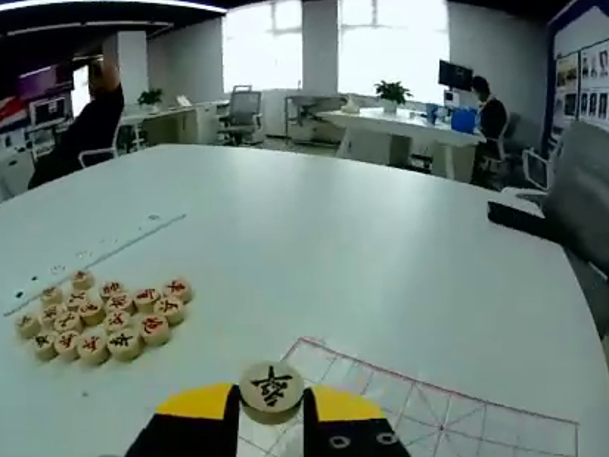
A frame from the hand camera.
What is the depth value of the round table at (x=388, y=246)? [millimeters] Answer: 370 mm
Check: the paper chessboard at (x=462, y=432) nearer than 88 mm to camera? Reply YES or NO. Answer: NO
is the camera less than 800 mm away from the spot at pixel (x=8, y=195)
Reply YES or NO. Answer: NO
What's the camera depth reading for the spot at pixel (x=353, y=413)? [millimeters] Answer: 83 mm
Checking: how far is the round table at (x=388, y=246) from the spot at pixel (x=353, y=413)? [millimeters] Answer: 302 mm
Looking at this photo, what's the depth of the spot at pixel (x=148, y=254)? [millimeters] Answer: 336 mm
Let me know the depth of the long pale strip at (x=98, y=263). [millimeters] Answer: 314 mm
